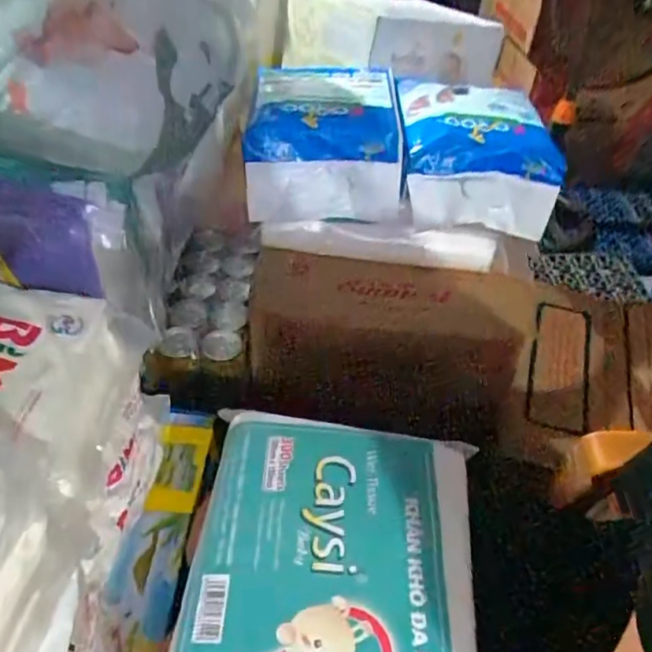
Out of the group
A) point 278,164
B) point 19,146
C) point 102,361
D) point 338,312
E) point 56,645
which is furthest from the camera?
point 338,312

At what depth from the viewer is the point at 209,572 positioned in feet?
1.280

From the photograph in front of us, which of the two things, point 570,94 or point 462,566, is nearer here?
point 462,566

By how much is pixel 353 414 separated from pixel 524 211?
14.50 inches

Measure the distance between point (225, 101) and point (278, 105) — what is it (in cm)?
5.8

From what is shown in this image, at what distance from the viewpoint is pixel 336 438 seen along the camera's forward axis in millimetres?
473

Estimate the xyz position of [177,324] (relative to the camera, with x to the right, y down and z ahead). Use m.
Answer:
(-0.189, -0.002, 0.742)

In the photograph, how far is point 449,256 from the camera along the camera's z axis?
730mm

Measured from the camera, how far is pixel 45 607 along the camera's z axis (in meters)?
0.360

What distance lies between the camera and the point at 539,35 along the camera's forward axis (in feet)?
5.093

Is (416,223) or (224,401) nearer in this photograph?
(416,223)

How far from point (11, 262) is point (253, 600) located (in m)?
0.460

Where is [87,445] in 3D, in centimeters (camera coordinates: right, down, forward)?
(-17.5, 8.8, 42.6)

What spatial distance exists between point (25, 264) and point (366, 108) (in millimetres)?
422

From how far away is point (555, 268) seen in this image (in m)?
1.576

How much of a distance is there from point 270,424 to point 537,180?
413 millimetres

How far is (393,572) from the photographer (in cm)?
39.9

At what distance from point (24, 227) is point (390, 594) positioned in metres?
0.496

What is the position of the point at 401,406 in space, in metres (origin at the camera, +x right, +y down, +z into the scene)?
(0.111, 0.119, 0.854)

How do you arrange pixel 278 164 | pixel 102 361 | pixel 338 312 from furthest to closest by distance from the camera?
pixel 338 312 → pixel 278 164 → pixel 102 361

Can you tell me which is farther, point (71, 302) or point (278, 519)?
point (71, 302)

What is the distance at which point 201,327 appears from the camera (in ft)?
2.470

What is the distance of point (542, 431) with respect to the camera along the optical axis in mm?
902
